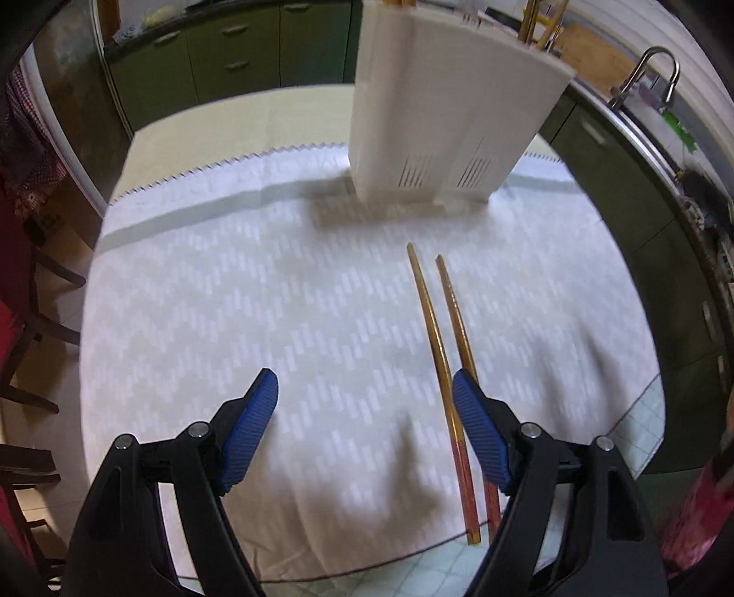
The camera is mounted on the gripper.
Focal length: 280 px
<question>Tell me the distance from the viewpoint to pixel 275,357.
A. 59 cm B. 112 cm C. 17 cm D. 31 cm</question>
<answer>C. 17 cm</answer>
<question>Tell me the distance from the viewpoint to pixel 230,463.
A. 13 cm B. 3 cm C. 7 cm D. 27 cm</question>
<answer>C. 7 cm</answer>
<question>Tell me the distance from the viewpoint to pixel 572,168.
A. 9 cm B. 31 cm C. 17 cm D. 59 cm</question>
<answer>D. 59 cm</answer>
